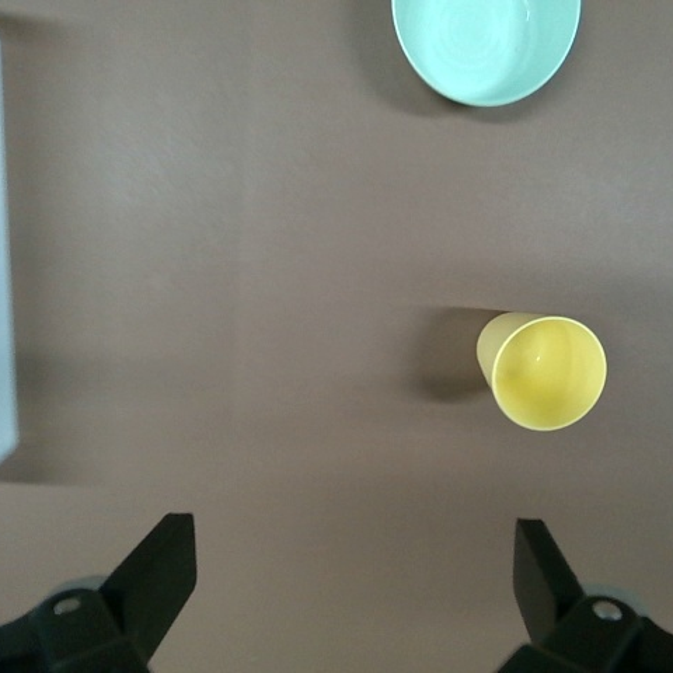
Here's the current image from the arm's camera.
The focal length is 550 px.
Which way, up or down in the image, would the bowl located at column 488, row 44 have to slide to end up at the cup?

Down

In the camera image, which side of the bowl located at column 488, row 44 is the gripper on: left or right?

Left

Looking across the image horizontally, which side of the gripper fingers is the cup on?

Right

Is a 4 inches forward movement of the gripper going to overshoot the bowl located at column 488, row 44 with the fingertips?

No

